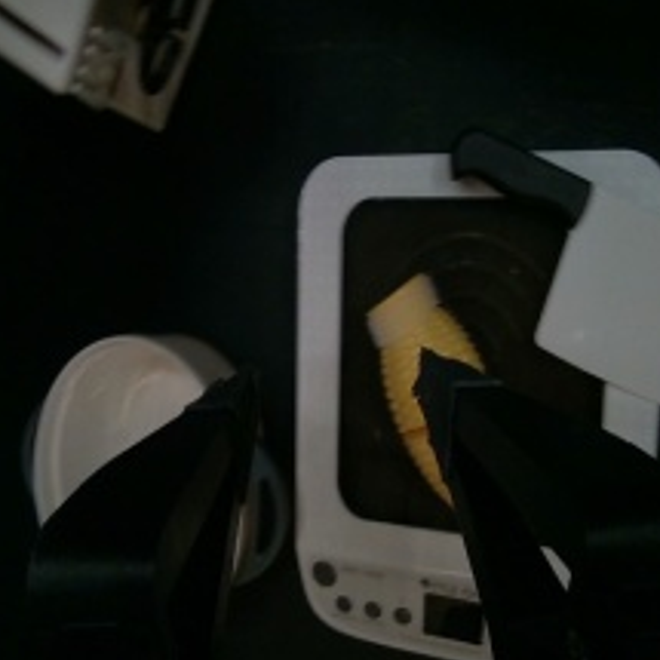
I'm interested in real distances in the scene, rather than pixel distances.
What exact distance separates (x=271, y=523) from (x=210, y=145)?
15.2cm

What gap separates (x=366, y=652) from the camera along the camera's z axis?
0.832 feet

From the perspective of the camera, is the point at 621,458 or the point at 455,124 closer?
the point at 621,458

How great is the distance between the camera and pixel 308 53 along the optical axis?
0.241 metres

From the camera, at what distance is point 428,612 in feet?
0.750

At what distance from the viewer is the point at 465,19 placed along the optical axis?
21.9 cm

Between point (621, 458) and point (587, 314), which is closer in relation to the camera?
point (621, 458)

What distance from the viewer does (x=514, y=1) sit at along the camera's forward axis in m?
0.213

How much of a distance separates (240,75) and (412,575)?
207 millimetres

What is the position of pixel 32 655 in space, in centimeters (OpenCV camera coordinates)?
(-4.3, 3.5, 6.8)

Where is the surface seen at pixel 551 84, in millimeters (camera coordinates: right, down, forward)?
(96, -80, 212)

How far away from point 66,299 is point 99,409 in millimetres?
67

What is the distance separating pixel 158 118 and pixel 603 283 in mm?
225

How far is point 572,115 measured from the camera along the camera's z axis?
0.690 feet

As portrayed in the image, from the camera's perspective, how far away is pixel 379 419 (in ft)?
0.726

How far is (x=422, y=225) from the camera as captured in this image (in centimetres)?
21.0
